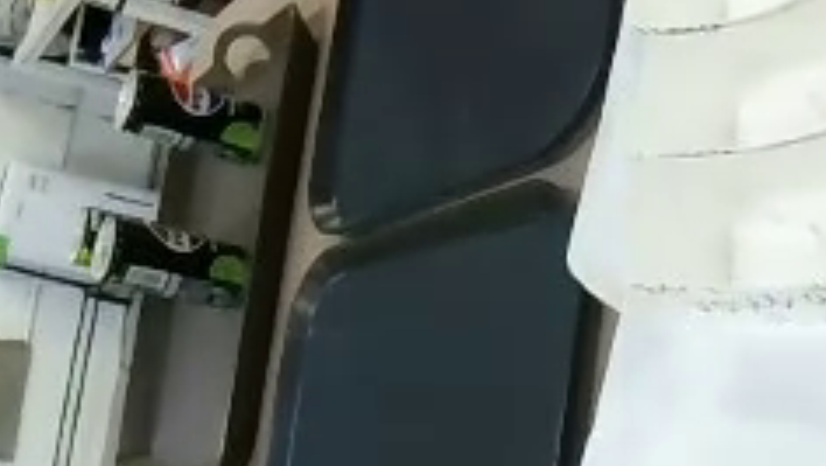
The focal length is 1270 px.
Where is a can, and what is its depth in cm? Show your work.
Location: (131, 254)
Opposite edges: (86, 244), (246, 284)
Span in pixels = sqrt((246 - 86)^2 + (284 - 244)^2) = 165 px
True span ≈ 12.8 cm
Depth = focal length * true span / span in pixels = 1270 * 12.8 / 165 = 98.5 cm
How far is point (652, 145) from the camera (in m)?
0.466
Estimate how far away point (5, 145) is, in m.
4.227
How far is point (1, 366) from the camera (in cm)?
423.4
